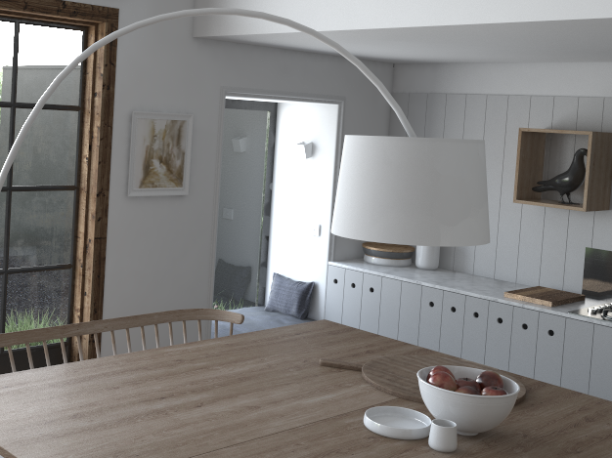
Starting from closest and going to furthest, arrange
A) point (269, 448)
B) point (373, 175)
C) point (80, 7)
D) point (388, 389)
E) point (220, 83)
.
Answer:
point (373, 175) → point (269, 448) → point (388, 389) → point (80, 7) → point (220, 83)

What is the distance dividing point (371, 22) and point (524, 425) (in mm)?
1925

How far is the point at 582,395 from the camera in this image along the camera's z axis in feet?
11.2

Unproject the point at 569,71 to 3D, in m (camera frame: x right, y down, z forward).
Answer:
(1.59, -0.96, 5.42)

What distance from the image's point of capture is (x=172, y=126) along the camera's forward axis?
4.83 metres

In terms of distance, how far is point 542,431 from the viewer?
2.98 m

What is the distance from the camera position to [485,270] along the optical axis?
588cm

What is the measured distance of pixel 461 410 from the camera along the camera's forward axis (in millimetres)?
2759

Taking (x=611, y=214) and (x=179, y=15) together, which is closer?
(x=179, y=15)

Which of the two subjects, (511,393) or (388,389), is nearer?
(511,393)

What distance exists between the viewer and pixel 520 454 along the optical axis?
9.02 ft

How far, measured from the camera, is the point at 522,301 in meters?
5.16

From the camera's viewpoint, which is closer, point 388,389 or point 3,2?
point 388,389

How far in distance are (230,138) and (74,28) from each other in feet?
5.79

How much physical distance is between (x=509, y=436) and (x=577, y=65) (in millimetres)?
3140

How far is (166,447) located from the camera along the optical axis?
2515 millimetres

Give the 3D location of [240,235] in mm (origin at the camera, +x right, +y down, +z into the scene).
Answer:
(-466, 49, 6209)

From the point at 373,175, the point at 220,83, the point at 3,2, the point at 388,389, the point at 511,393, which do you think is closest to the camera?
the point at 373,175

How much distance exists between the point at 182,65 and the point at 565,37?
80.3 inches

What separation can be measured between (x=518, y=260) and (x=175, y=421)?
3.48m

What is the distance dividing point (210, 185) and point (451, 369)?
8.05ft

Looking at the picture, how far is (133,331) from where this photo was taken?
15.9ft

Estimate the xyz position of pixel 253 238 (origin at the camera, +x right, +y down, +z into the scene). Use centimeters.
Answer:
(-38, 7, 631)
